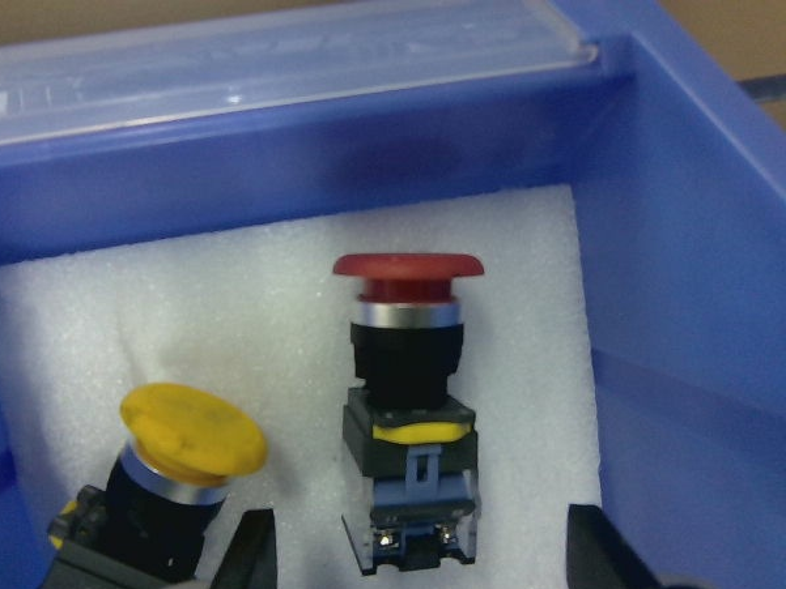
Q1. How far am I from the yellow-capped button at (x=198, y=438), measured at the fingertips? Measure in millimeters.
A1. Roughly 62mm.

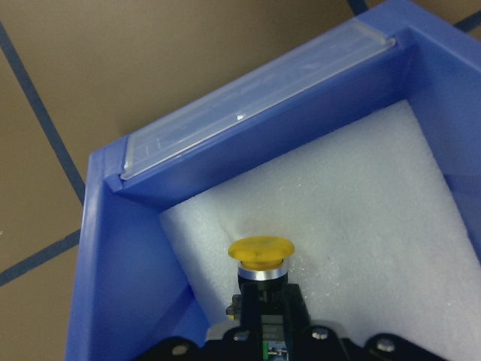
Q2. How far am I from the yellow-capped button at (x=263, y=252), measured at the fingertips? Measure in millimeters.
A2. Roughly 35mm.

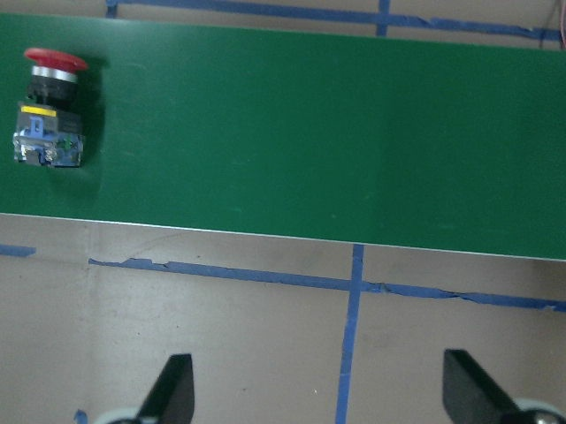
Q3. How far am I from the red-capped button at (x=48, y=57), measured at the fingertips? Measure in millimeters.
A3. Roughly 273mm.

